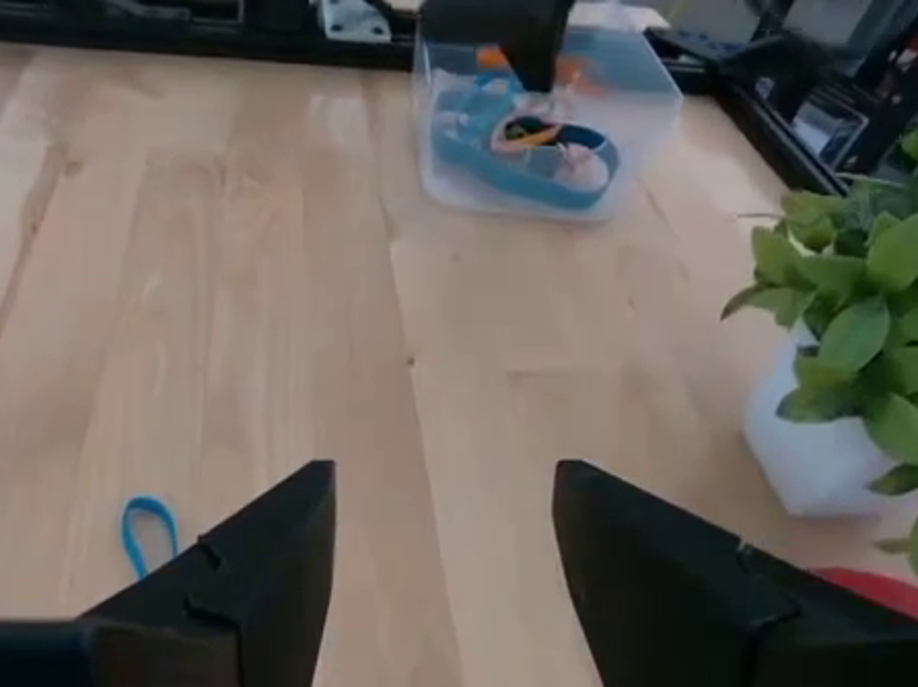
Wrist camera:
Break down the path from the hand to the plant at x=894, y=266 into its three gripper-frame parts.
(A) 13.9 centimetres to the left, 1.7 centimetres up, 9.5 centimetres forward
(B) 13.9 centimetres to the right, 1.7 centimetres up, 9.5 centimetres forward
B
